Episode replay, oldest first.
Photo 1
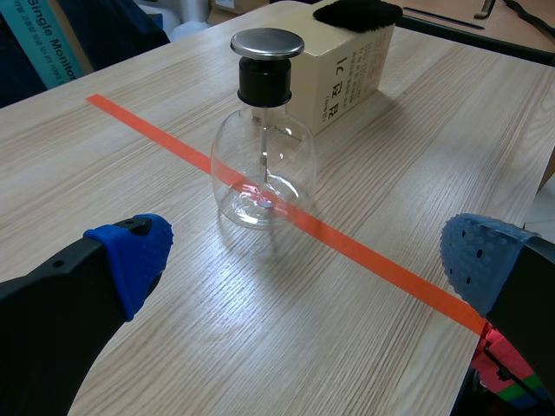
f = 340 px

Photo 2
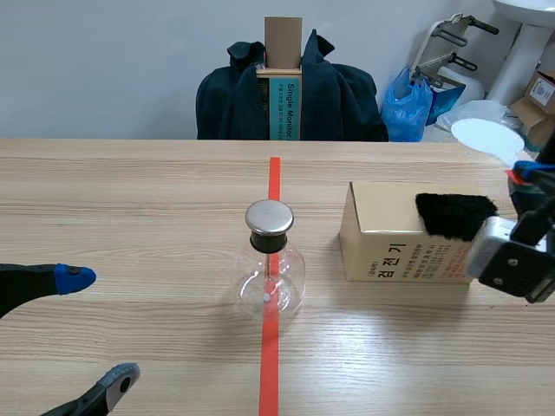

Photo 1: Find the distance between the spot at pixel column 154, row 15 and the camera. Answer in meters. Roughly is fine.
2.13 meters
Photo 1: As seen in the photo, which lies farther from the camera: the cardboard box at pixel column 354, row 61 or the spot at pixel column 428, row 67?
the spot at pixel column 428, row 67
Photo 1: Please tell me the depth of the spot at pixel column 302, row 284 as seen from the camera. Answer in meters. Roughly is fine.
0.28 meters
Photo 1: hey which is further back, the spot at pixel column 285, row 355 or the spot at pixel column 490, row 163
the spot at pixel column 490, row 163
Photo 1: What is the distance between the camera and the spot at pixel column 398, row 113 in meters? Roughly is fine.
0.45 meters
